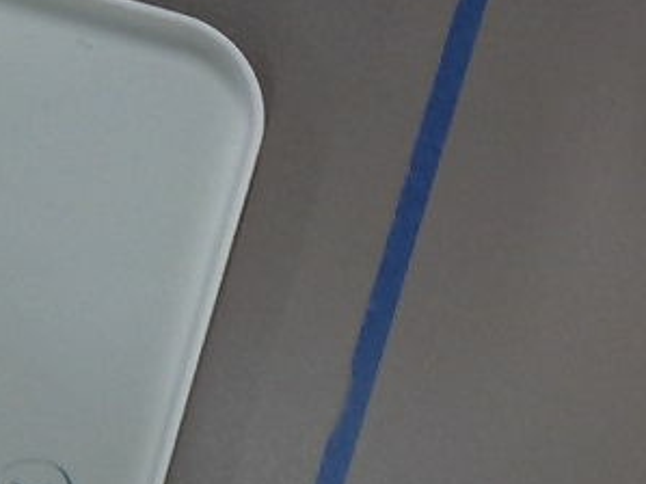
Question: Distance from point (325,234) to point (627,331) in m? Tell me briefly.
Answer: Measured in 3D, the distance from point (627,331) to point (325,234) is 0.112 m.

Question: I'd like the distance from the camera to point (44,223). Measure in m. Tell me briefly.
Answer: In camera coordinates, point (44,223) has a depth of 0.343 m.

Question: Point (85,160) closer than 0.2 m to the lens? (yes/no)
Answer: No.

